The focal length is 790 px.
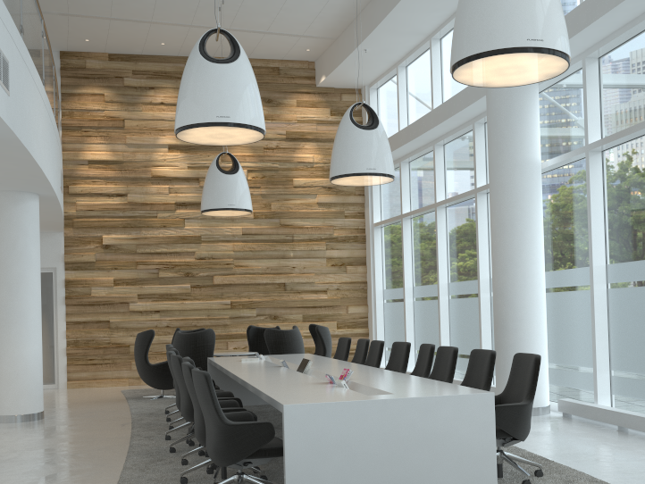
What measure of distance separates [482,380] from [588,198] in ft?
11.3

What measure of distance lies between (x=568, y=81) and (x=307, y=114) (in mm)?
7865

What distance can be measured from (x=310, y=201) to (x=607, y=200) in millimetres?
8605

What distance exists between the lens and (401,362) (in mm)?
9029

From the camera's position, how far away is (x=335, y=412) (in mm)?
5214

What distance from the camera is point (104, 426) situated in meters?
9.89

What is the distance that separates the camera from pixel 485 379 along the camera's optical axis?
21.8ft

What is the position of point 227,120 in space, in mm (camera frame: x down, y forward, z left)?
(-1119, 7440, 875)

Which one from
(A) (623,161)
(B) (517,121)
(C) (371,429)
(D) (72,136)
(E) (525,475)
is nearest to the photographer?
(C) (371,429)

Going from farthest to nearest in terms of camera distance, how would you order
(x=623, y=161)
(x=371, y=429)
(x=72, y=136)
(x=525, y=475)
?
(x=72, y=136)
(x=623, y=161)
(x=525, y=475)
(x=371, y=429)

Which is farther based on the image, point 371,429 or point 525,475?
point 525,475

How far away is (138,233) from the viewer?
1618cm

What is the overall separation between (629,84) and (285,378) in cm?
493

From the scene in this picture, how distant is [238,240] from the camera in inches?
651

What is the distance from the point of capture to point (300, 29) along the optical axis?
50.0 feet

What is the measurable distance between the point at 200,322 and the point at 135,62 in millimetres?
5447

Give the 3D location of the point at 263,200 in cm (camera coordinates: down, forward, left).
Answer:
(-86, 1670, 124)

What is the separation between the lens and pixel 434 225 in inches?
561

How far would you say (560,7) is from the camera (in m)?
5.74

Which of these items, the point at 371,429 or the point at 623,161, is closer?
the point at 371,429

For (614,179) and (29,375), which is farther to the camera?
(29,375)

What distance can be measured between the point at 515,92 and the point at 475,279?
3701mm

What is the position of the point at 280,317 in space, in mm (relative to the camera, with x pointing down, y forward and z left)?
(1580, 16526, 885)
